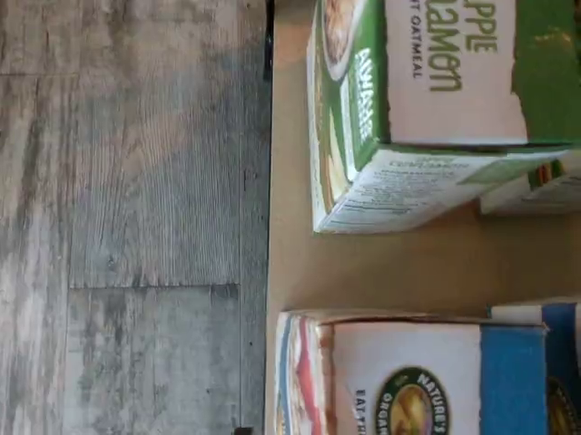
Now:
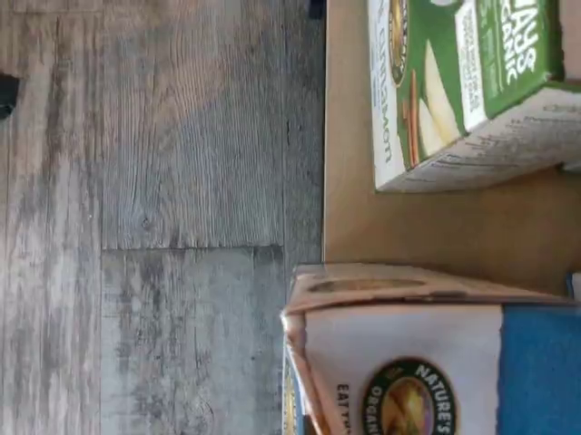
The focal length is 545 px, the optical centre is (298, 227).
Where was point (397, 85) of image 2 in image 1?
[318, 142]
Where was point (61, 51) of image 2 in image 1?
[39, 108]
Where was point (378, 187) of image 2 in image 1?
[315, 228]
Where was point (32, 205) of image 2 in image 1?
[6, 246]
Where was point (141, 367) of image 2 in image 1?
[101, 399]
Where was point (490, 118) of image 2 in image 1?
[358, 170]
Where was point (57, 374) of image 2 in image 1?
[22, 406]
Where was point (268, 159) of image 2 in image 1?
[226, 204]
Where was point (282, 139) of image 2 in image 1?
[239, 186]
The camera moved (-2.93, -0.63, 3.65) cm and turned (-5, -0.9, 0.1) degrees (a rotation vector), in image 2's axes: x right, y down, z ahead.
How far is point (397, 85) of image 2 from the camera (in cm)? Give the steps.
In image 1: (318, 142)
Lens distortion: small
Corrected for the turn = (318, 142) rotated by (5, 0.9, -0.1) degrees = (327, 92)
Disparity in x = 327 − 397 = -70 px
Pixels from centre = 327 − 298 = 29 px
Depth = (focal length × move right − pixels from centre × move ahead) / disparity = (545 × (-2.93) − 29 × 3.65) / (-70) = (-1596.85 − 105.85) / (-70) = -1702.7 / (-70) = 24.3 cm
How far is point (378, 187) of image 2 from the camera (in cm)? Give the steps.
In image 1: (315, 228)
Lens distortion: small
Corrected for the turn = (315, 228) rotated by (5, 0.9, -0.1) degrees = (324, 180)
Disparity in x = 324 − 378 = -54 px
Pixels from centre = 324 − 298 = 26 px
Depth = (focal length × move right − pixels from centre × move ahead) / disparity = (545 × (-2.93) − 26 × 3.65) / (-54) = (-1596.85 − 94.9) / (-54) = -1691.75 / (-54) = 31.3 cm
